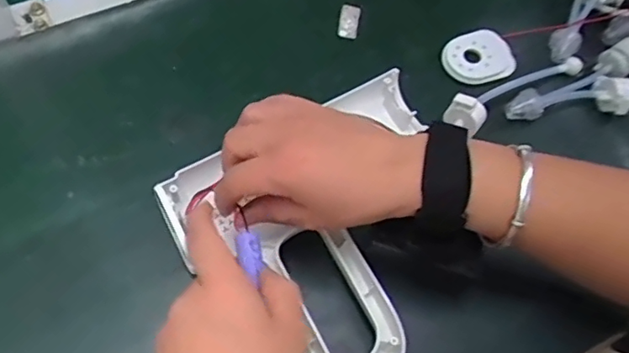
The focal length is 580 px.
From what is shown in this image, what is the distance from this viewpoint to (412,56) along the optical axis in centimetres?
49.7

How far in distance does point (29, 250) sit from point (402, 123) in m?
0.285

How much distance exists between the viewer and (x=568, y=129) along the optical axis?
18.90 inches

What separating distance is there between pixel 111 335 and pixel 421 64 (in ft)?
1.048

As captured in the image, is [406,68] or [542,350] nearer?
[542,350]

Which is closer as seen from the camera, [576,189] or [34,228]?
[576,189]

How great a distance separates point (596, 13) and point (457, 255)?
1.035 ft

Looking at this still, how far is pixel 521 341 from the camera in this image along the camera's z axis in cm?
39.5

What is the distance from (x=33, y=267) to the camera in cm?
38.4

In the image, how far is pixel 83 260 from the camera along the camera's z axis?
1.267ft

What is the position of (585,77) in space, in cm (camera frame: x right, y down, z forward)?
(23.0, -8.4, 49.3)

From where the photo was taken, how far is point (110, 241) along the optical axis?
393 millimetres

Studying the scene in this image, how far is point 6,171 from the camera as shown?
42.4 cm

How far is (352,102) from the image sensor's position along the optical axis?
1.497 ft

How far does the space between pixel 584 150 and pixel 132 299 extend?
374mm

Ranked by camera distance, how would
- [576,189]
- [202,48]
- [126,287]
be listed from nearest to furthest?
1. [576,189]
2. [126,287]
3. [202,48]

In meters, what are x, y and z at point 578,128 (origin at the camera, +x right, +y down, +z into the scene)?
(0.219, -0.040, 0.483)

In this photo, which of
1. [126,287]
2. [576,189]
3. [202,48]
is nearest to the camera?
[576,189]

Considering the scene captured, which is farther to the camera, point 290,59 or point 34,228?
point 290,59

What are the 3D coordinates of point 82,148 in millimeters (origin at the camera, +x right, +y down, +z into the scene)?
(-174, -21, 437)

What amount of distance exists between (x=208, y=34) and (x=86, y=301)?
22.9 cm

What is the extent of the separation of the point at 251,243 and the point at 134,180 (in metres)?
0.142

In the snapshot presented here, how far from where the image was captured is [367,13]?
0.509m
